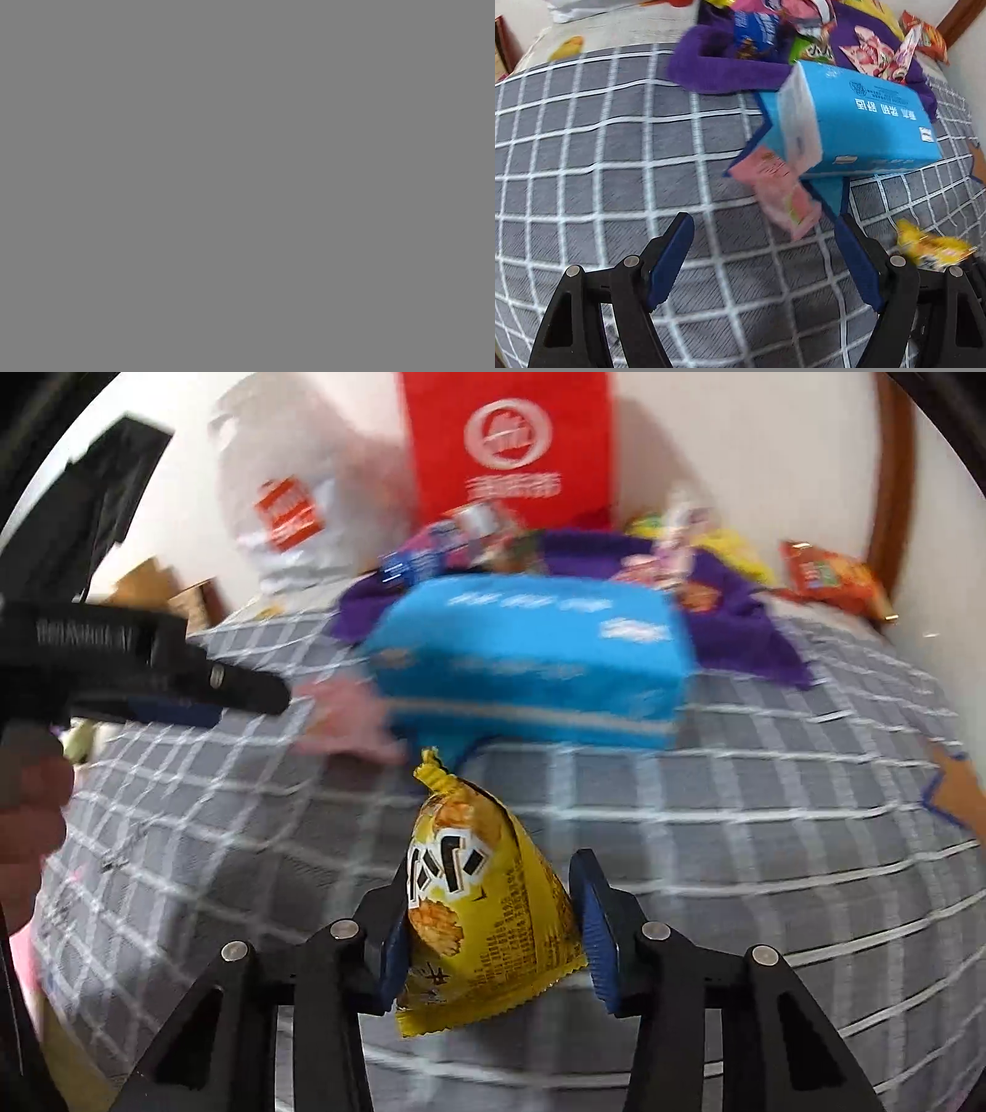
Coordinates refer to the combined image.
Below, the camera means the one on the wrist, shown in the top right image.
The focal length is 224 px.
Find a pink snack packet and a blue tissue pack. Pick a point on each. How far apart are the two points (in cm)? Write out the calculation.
Pink snack packet: pixel (778, 192), depth ≈ 14.4 cm
Blue tissue pack: pixel (859, 127), depth ≈ 14.8 cm
Gap in the image plane ≈ 7.3 cm
Depth gap = 14.8 - 14.4 = 0.4 cm
Distance = sqrt(gap in the image plane^2 + depth gap^2) = sqrt(7.3^2 + 0.4^2) = 7.3 cm
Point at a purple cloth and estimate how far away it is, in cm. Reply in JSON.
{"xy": [713, 67], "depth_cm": 16.5}
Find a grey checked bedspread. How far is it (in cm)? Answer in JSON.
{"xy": [604, 159], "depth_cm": 14.3}
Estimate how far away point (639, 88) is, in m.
0.17
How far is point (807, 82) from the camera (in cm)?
15.4
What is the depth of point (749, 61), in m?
0.17
